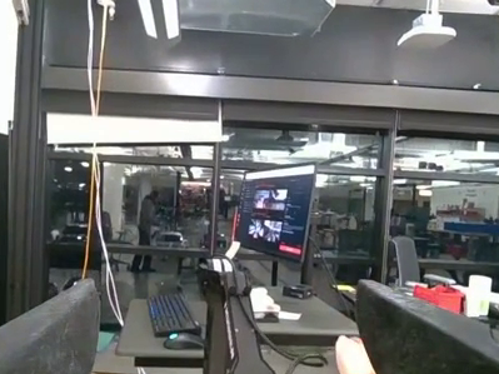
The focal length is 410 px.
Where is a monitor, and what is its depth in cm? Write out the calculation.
Pixel: (277, 198)
Edges: (267, 253), (282, 167)
Size in the image = √((282 - 267)² + (253 - 167)²) = 87 px
Real size ≈ 30.6 cm
Distance from the camera = focal length × real size / size in the image = 410 × 30.6 / 87 = 144.2 cm
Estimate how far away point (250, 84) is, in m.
3.404
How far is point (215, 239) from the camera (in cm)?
349.5
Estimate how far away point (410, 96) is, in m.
3.434
